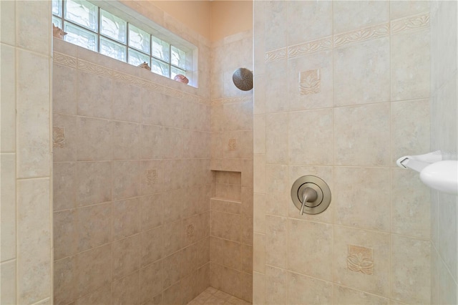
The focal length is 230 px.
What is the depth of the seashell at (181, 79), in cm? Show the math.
Edge pixels: (174, 76), (188, 81)
Real span ≈ 14.4 cm
Span in pixels = √((188 − 174)² + (81 − 76)²) = 15 px
Distance from the camera = focal length × real span ÷ span in pixels = 230 × 14.4 ÷ 15 = 220.8 cm
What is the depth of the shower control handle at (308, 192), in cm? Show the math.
Edge pixels: (290, 194), (331, 194)
Real span ≈ 18.3 cm
Span in pixels = 331 − 290 = 41 px
Distance from the camera = focal length × real span ÷ span in pixels = 230 × 18.3 ÷ 41 = 102.7 cm
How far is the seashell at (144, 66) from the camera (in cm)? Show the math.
Edge pixels: (137, 65), (150, 70)
Real span ≈ 10.8 cm
Span in pixels = √((150 − 137)² + (70 − 65)²) = 14 px
Distance from the camera = focal length × real span ÷ span in pixels = 230 × 10.8 ÷ 14 = 177.4 cm
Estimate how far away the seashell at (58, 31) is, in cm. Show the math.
Edge pixels: (52, 24), (67, 34)
Real span ≈ 10.3 cm
Span in pixels = √((67 − 52)² + (34 − 24)²) = 18 px
Distance from the camera = focal length × real span ÷ span in pixels = 230 × 10.3 ÷ 18 = 131.6 cm
